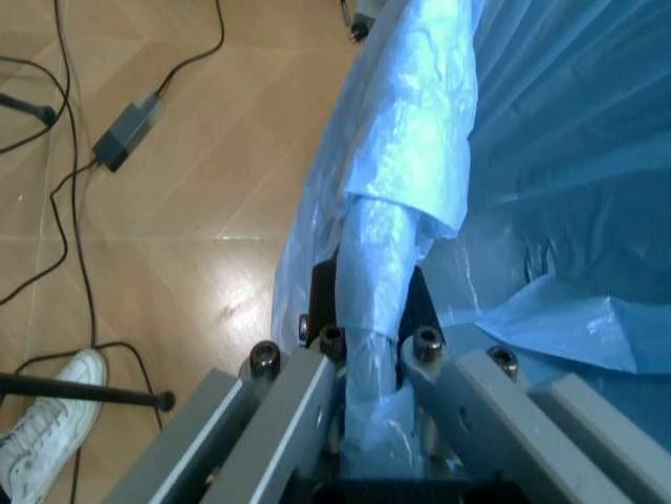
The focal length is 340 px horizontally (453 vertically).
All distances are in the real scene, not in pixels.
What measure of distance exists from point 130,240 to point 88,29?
1.436 feet

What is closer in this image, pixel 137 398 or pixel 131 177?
pixel 137 398

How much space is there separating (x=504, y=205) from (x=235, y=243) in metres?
0.691

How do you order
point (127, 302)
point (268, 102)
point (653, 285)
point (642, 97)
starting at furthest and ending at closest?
point (268, 102)
point (127, 302)
point (653, 285)
point (642, 97)

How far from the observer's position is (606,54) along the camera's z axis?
17.2cm

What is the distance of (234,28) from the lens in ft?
3.011

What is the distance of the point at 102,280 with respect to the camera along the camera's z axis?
2.540 feet

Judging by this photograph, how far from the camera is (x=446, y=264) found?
0.821ft

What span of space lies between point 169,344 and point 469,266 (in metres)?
0.725

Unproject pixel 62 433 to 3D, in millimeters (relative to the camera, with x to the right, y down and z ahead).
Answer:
(-557, 277, 686)

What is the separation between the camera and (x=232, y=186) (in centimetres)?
85.0

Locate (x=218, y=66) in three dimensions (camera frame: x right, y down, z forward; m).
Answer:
(-0.307, -0.367, 0.894)

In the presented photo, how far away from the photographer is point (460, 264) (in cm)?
25.0

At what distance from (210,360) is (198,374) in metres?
0.034

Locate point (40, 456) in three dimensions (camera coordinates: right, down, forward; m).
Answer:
(-0.580, 0.301, 0.662)

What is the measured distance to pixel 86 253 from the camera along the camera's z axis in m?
0.778

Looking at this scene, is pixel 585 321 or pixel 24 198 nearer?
pixel 585 321

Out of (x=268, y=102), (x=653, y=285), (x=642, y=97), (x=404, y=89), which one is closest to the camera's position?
(x=404, y=89)

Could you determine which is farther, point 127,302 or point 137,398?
point 127,302

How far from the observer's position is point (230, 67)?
898 mm

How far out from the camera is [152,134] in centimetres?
84.2

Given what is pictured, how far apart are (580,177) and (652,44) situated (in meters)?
0.060

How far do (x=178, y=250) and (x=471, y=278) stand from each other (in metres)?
0.733
